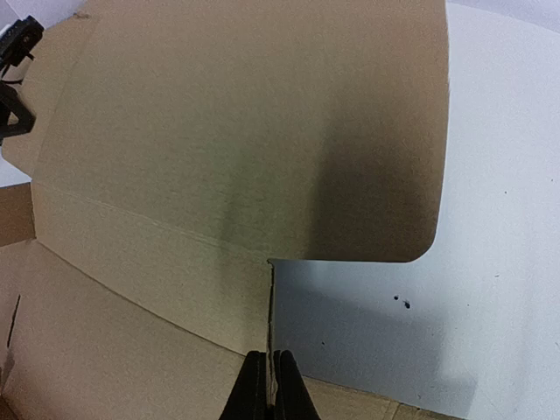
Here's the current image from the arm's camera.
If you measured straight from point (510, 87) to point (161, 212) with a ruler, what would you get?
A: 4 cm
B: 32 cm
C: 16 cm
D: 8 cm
B
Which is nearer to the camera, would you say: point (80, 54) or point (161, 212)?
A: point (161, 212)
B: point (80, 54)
A
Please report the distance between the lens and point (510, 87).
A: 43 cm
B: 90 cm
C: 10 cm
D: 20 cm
D
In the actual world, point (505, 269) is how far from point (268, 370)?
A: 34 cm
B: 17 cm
B
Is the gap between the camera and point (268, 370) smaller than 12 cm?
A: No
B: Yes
B
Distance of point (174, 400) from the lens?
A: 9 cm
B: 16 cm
B
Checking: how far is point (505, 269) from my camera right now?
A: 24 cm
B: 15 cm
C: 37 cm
B
